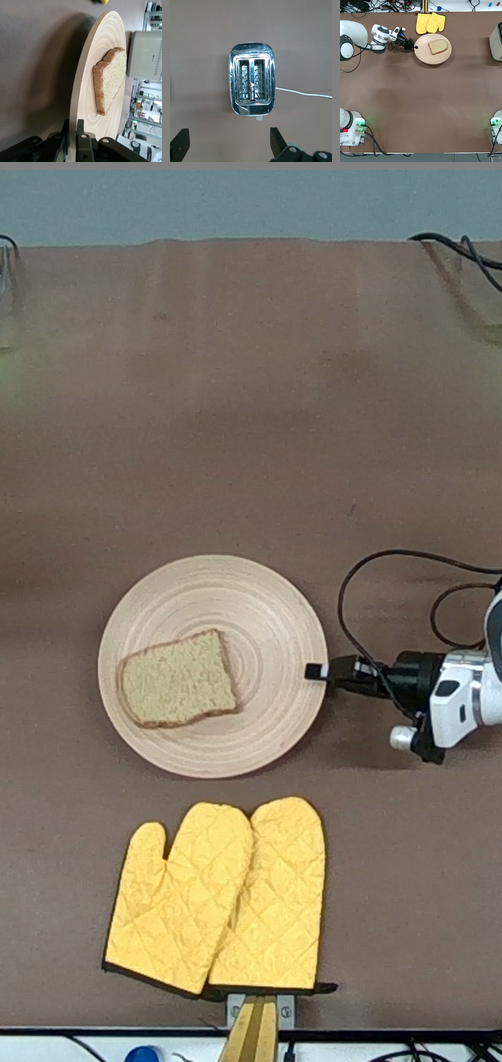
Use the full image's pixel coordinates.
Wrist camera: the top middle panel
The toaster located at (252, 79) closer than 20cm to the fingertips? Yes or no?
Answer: no
